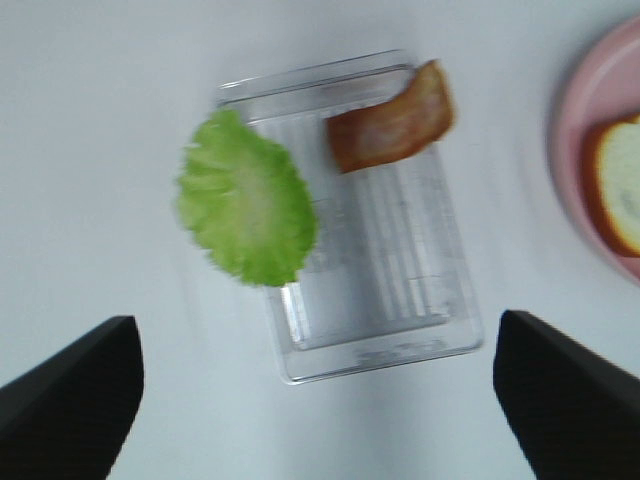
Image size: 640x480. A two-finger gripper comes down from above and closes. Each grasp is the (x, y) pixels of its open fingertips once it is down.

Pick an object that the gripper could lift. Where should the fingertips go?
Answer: [[408, 59], [426, 158]]

